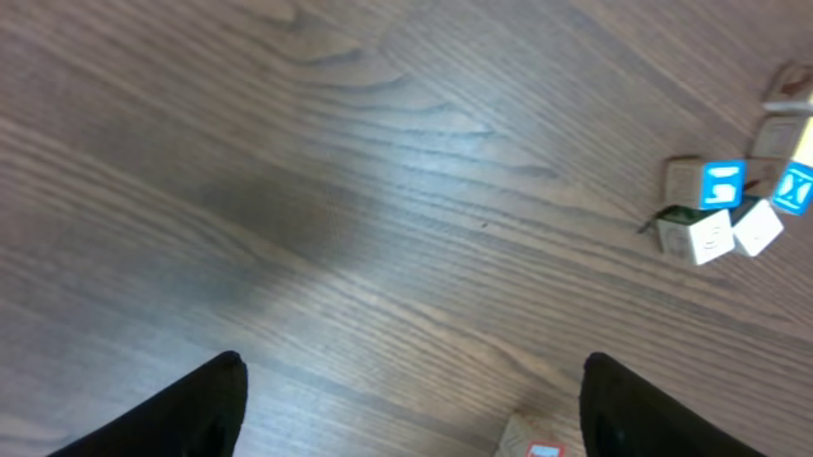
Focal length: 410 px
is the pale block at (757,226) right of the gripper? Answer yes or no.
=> yes
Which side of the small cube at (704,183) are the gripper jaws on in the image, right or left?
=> left
